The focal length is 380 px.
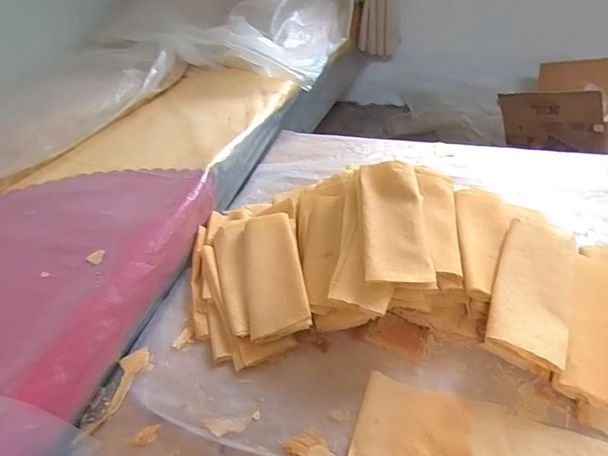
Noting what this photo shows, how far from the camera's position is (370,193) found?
72.6 cm

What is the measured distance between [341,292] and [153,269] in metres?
0.35

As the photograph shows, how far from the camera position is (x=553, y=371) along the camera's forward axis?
0.56 meters

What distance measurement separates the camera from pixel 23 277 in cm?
69.1

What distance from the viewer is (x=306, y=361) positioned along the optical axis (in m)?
0.66

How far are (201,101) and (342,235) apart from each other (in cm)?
72.6

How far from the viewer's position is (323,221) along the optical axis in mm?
767

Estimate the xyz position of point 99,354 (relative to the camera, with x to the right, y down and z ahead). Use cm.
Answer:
(-32.4, 20.0, 61.7)

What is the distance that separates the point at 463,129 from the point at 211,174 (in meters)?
1.46

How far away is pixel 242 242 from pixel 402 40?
1706 millimetres

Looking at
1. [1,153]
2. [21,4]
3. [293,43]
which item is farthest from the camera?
[293,43]

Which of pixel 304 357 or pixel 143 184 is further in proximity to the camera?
pixel 143 184

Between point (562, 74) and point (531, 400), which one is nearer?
point (531, 400)

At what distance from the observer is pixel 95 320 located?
61.9cm

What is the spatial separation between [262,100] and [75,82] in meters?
0.52

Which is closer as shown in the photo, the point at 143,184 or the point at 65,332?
the point at 65,332

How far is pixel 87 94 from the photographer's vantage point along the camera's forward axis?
44.82 inches

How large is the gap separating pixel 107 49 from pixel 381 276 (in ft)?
3.86

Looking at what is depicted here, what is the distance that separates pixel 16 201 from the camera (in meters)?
0.85

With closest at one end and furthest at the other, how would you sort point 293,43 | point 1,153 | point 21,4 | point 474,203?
1. point 474,203
2. point 1,153
3. point 21,4
4. point 293,43

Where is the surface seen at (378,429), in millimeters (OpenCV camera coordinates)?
(109, 293, 557)

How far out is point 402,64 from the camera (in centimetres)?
205.1

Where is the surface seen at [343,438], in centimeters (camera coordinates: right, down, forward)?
(5.8, 30.9, 56.3)
